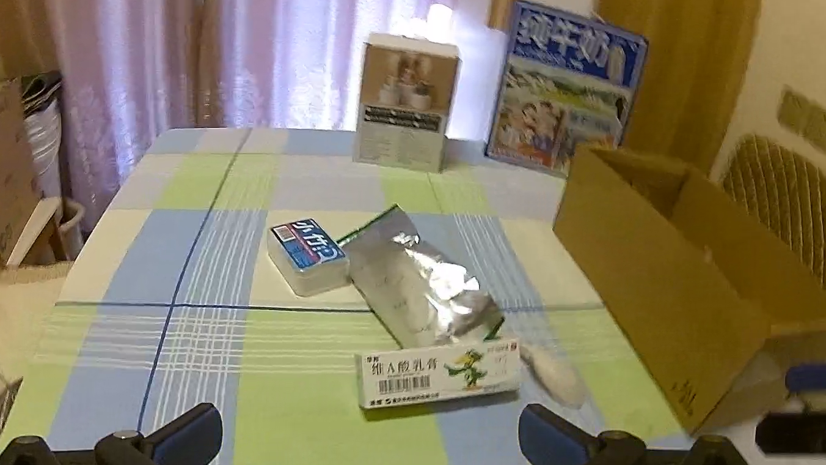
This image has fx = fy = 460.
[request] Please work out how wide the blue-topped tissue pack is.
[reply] 59 millimetres
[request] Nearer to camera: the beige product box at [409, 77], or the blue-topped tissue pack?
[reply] the blue-topped tissue pack
